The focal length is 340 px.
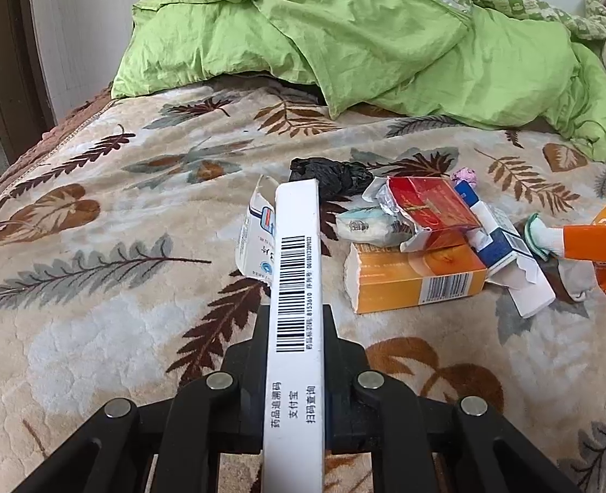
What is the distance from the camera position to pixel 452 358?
19.6 cm

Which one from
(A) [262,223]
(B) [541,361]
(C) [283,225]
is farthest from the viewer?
(B) [541,361]

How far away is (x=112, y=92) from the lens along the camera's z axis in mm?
547

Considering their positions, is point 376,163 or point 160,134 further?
point 160,134

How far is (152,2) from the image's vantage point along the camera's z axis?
0.537m

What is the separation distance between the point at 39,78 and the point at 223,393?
3.565 feet

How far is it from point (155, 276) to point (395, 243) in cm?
17.9

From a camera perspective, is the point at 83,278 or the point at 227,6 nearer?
the point at 83,278

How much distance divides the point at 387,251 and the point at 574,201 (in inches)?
12.99

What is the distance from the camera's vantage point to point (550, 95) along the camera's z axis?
1.544ft

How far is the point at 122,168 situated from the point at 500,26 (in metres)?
0.746

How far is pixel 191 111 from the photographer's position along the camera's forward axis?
0.481 m

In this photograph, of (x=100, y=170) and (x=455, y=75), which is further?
(x=455, y=75)

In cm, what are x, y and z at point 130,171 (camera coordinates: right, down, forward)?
(-20.8, -8.9, 35.8)

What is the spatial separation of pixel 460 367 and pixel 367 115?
1.374 feet

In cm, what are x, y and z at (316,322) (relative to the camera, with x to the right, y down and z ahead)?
(0.3, 1.9, 8.4)

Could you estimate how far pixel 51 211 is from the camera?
29.7 cm

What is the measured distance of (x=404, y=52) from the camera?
1.477ft

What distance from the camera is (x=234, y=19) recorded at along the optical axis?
45.1 centimetres

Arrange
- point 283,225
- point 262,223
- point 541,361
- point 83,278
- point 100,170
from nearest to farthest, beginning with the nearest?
1. point 283,225
2. point 262,223
3. point 541,361
4. point 83,278
5. point 100,170

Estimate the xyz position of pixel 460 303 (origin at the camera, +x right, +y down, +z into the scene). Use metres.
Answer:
(0.119, 0.044, 0.231)

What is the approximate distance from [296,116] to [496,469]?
1.617 feet

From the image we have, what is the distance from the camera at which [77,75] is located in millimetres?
762
